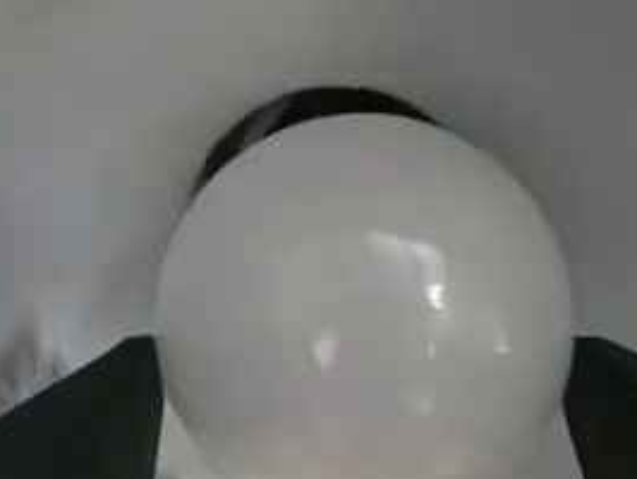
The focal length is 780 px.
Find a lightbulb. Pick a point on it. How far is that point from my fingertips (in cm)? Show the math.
Where the fingertips would meet: at (371, 371), depth ≈ 10.9 cm
Lightbulb: at (360, 324), depth ≈ 9.4 cm
Forward = object depth - fingertip depth = 9.4 - 10.9 = -1.5 cm
Right of the fingertips ≈ -0.3 cm
Down from the fingertips ≈ -0.8 cm
Straight-line distance = √(forward² + right² + down²) = √((-1.5)² + (-0.3)² + (-0.8)²) = 1.7 cm
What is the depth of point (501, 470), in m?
0.099
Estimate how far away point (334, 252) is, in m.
0.095
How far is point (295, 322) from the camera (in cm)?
9.5
